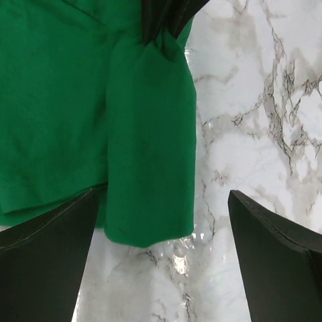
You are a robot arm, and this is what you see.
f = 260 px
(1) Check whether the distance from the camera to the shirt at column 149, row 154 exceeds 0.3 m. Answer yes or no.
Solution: no
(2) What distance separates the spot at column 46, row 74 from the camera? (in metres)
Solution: 0.211 m, roughly.
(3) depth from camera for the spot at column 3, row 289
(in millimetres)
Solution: Roughly 70 mm.
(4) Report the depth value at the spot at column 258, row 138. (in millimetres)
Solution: I'd estimate 260 mm.
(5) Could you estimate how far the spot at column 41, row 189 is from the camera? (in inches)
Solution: The camera is 7.8 in from the spot at column 41, row 189.
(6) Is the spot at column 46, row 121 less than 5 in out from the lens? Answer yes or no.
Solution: no
